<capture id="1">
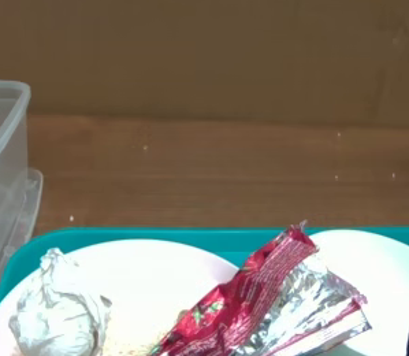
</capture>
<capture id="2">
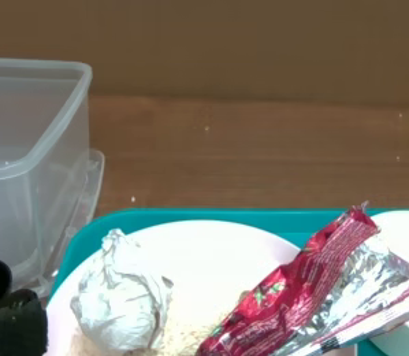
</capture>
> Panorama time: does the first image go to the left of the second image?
no
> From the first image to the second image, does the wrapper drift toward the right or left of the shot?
right
